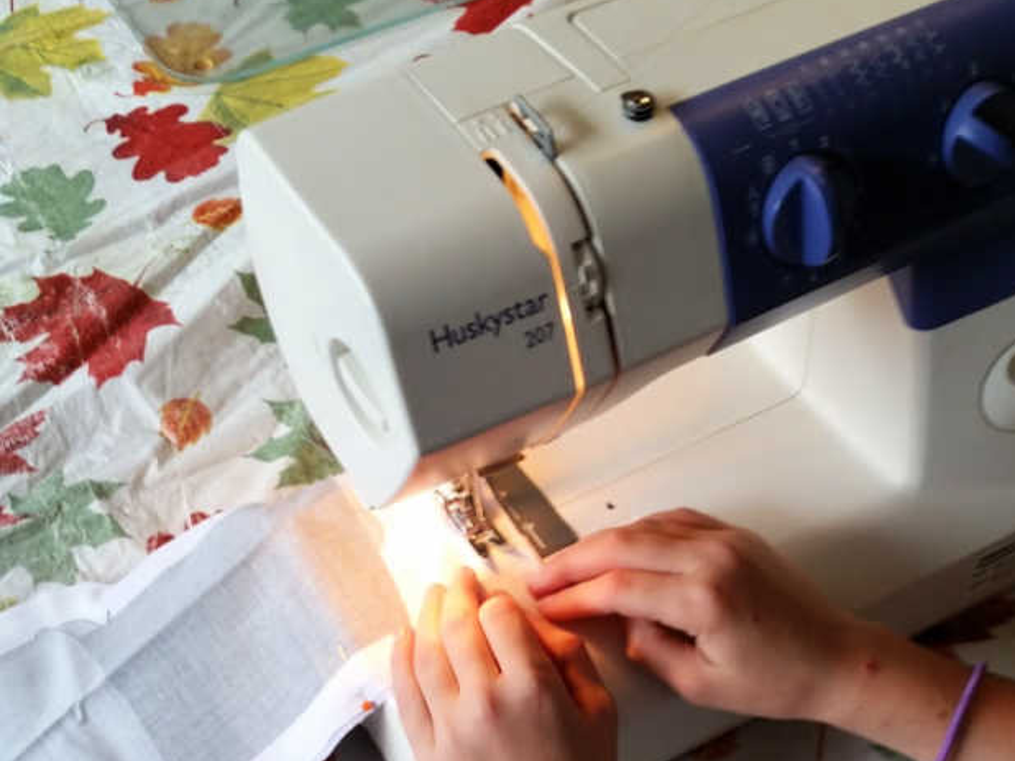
> Depth of the purple bracelet at x=955, y=724 from the viewer (cm)? Roughly is fine.
91 cm
> What's the distance to the spot at x=132, y=701 from the camera position (cm)? Roughly is fine.
94 cm
> How far apart are the purple bracelet at x=955, y=724 and the blue dial at x=805, y=212 in real space, point to point (cm)? Roughly is fine.
23 cm
> Going by depth from the camera, is the blue dial at x=805, y=212 the nearer one relative to the spot at x=192, y=275? True or false?
true
> Depth reading at the spot at x=381, y=600 (cm)? Roughly is fine.
95 cm
> I want to know how far the spot at x=652, y=341 is from the camera. Use cm. Roughly is fine.
81 cm
> What is the direct line distance between the spot at x=652, y=341 and the spot at x=192, y=275 (cm)? Roughly is fine.
39 cm
